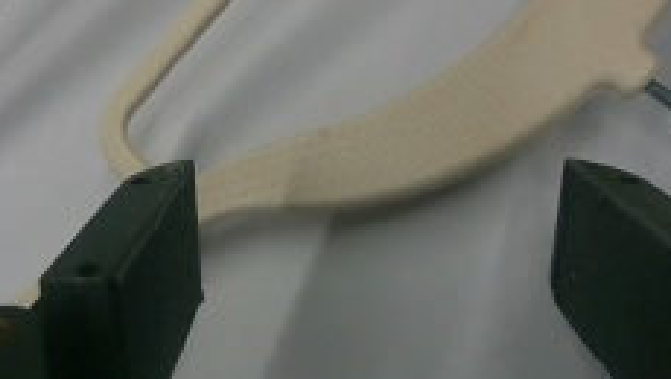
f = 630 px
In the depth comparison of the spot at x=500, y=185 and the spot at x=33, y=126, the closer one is the spot at x=500, y=185.
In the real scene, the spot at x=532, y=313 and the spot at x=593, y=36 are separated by 5.5 centimetres, point to point.
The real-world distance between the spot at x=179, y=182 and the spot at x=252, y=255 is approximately 4.1 centimetres.
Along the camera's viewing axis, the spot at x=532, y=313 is 10.9 centimetres out.
